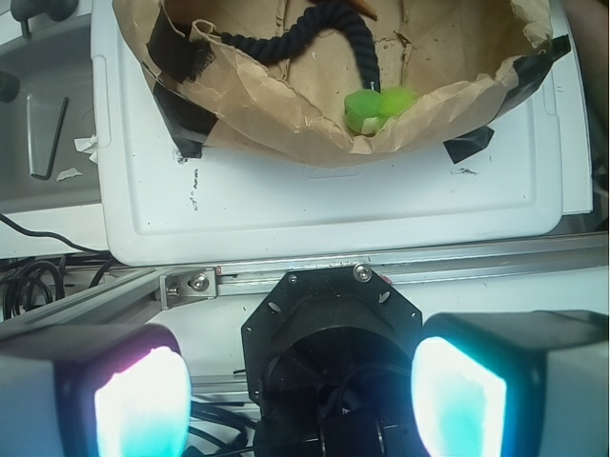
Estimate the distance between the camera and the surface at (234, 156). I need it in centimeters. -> 26.5 cm
